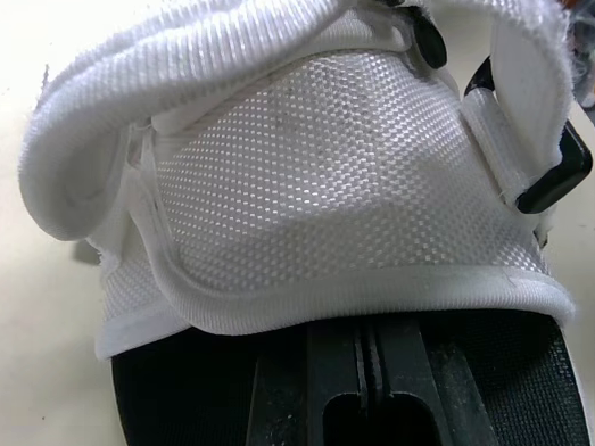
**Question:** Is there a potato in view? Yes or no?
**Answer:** no

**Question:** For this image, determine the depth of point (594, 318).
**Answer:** approximately 108 mm

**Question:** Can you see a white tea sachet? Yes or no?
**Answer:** no

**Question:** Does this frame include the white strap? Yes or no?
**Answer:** yes

